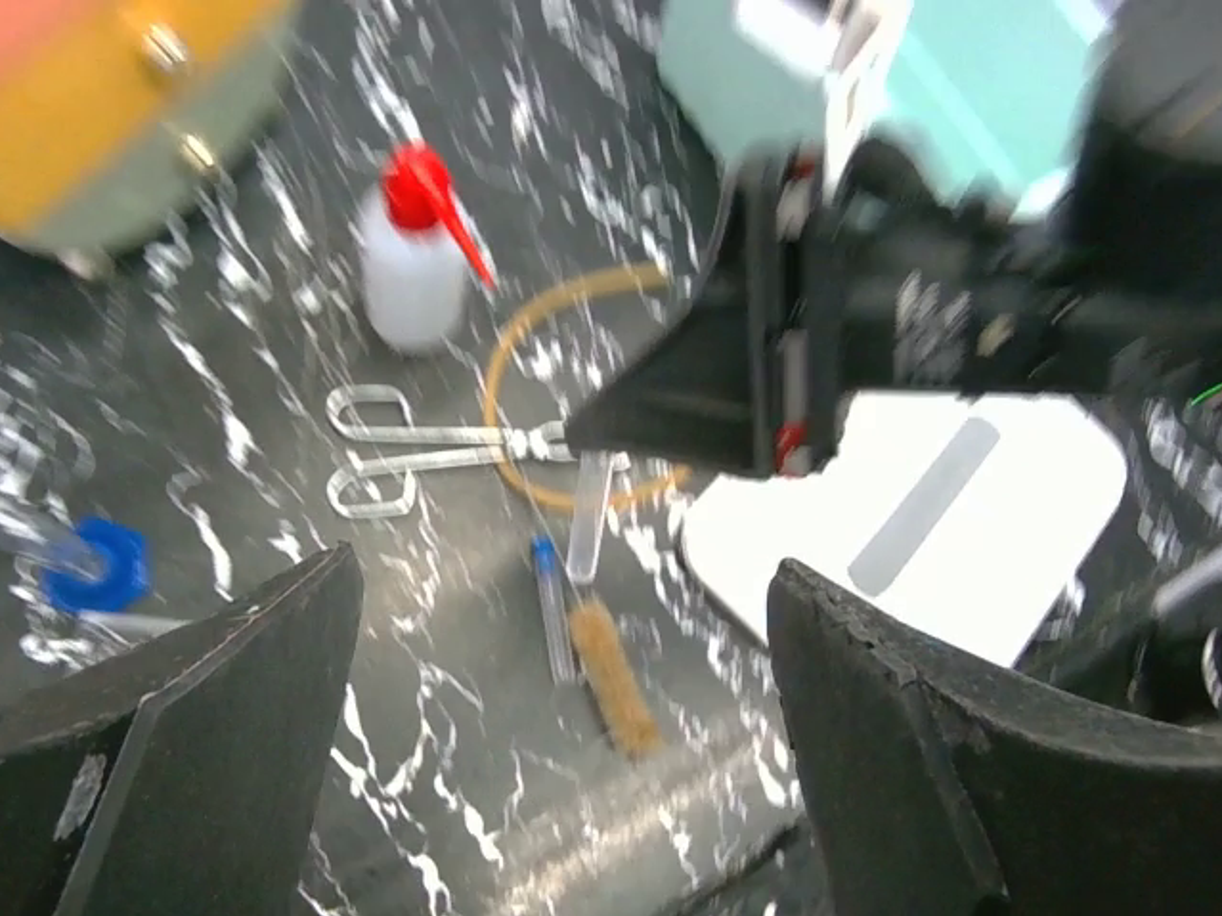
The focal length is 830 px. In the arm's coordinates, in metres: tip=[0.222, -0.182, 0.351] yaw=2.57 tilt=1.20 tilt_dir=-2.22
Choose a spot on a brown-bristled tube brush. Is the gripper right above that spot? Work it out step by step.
Brown-bristled tube brush: pixel (633, 727)
Spot straight below the gripper: (442, 679)
Error right in the image ≈ 0.106 m
Error up in the image ≈ -0.026 m
Image right, in the arm's axes = (cos(yaw), sin(yaw)) = (cos(2.57), sin(2.57)) = (-0.841, 0.541)
Image up, in the arm's axes = (-sin(yaw), cos(yaw)) = (-0.541, -0.841)
Move = error right × image right + error up × image up = 0.106 × (-0.841, 0.541) + (-0.026) × (-0.541, -0.841) = (-0.075, 0.079) m
New position = tip + move = (0.222, -0.182) + (-0.075, 0.079) = (0.147, -0.103) m
Distance to move = √((-0.075)² + 0.079²) = 0.109 m
Lined up (within 0.02 m)? 0.109 ≥ 0.02, so no
